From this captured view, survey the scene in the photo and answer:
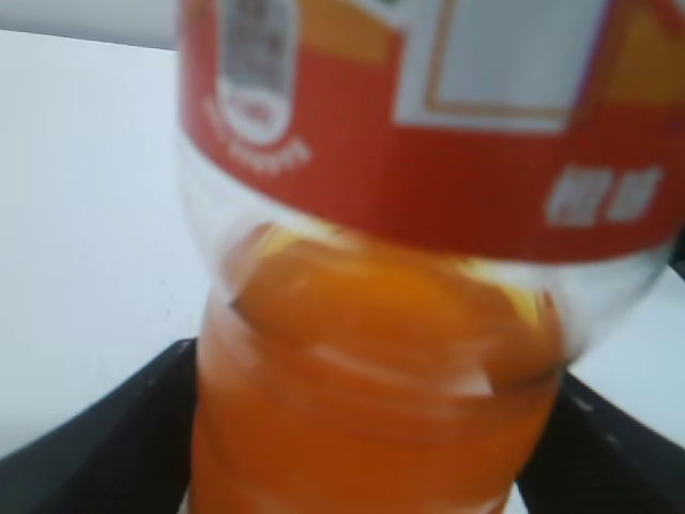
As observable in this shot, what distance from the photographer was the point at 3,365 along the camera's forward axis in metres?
0.163

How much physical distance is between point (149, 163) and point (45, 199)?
0.056 m

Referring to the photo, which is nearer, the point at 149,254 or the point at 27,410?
the point at 27,410

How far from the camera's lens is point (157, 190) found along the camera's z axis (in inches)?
10.22

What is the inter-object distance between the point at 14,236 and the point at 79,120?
11.6cm

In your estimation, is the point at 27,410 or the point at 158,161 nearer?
the point at 27,410

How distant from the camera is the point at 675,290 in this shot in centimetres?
25.2

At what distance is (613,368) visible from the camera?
202mm

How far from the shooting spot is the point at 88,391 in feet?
0.524

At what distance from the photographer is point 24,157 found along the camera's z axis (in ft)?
0.868

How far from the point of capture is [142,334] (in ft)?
0.595

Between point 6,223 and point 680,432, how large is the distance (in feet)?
0.874

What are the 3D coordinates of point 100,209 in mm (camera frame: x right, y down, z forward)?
(-109, -14, 238)

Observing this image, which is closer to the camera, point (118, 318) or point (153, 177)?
point (118, 318)

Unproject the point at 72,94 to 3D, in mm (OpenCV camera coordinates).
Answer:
(-169, -91, 333)

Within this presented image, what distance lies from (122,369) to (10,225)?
97 mm

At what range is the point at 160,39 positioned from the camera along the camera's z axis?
1.567 feet
